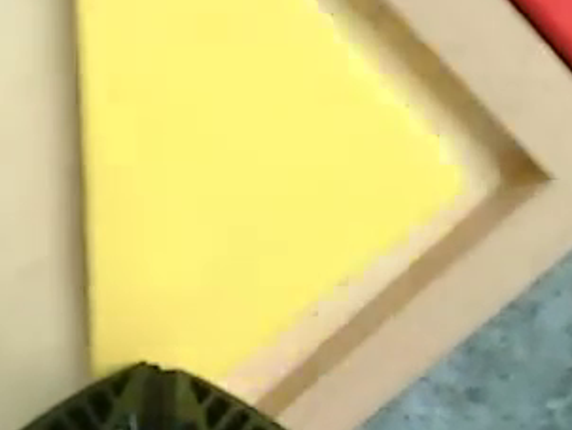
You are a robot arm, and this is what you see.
Tell me the distance from the camera to point (400, 286). (Unit: centimetres) No need to be exact.
Answer:
12 cm
Tell me the distance from the camera to point (108, 110). (Unit: centimetres) No need to be exact.
Answer:
11 cm
Tell me the distance from the camera to point (461, 319). (Unit: centimetres) No need to be exact.
Answer:
12 cm
Tell me the distance from the camera to point (125, 277). (Unit: centimetres) No need to be exact.
Answer:
12 cm
